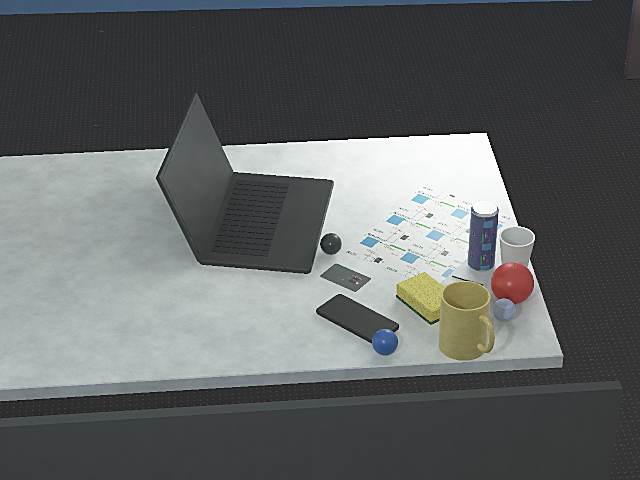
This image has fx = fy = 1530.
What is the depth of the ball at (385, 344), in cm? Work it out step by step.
True span ≈ 4.6 cm
Opposite edges: (385, 329), (385, 355)
Span in pixels = 355 - 329 = 26 px
Depth = focal length × true span / span in pixels = 1530 × 4.6 / 26 = 270.7 cm
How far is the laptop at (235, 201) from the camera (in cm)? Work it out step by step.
True span ≈ 35.0 cm
Opposite edges: (165, 156), (315, 254)
Span in pixels = √((315 - 165)² + (254 - 156)²) = 179 px
Depth = focal length × true span / span in pixels = 1530 × 35.0 / 179 = 299.2 cm
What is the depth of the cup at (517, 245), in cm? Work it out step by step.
True span ≈ 5.8 cm
Opposite edges: (500, 244), (531, 247)
Span in pixels = √((531 - 500)² + (247 - 244)²) = 31 px
Depth = focal length × true span / span in pixels = 1530 × 5.8 / 31 = 286.3 cm
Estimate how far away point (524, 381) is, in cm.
383.1
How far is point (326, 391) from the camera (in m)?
3.802
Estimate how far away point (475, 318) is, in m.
2.690
